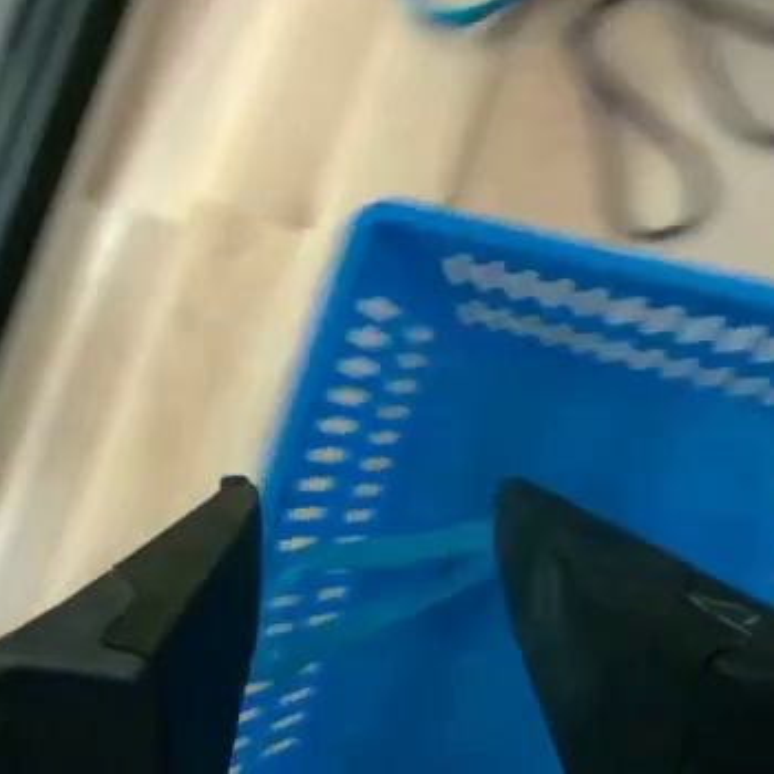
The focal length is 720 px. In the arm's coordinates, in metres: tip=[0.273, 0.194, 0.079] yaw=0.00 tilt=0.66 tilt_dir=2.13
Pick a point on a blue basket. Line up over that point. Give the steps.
Blue basket: at (744, 412)
Going straight down, the gripper lands at: (478, 514)
Gap right in the picture ≈ 0.062 m
Gap up in the picture ≈ 0.022 m
Picture right, in the arm's axes = (cos(yaw), sin(yaw)) = (cos(0.00), sin(0.00)) = (1.000, 0.000)
Picture up, in the arm's axes = (-sin(yaw), cos(yaw)) = (0.000, 1.000)
Move = gap right × picture right + gap up × picture up = 0.062 × (1.000, 0.000) + 0.022 × (0.000, 1.000) = (0.062, 0.022) m
Goal = tip + move = (0.273, 0.194) + (0.062, 0.022) = (0.335, 0.216) m
Distance to move = √(0.062² + 0.022²) = 0.066 m
Already lined up (within 0.02 m)? 0.066 ≥ 0.02, so no
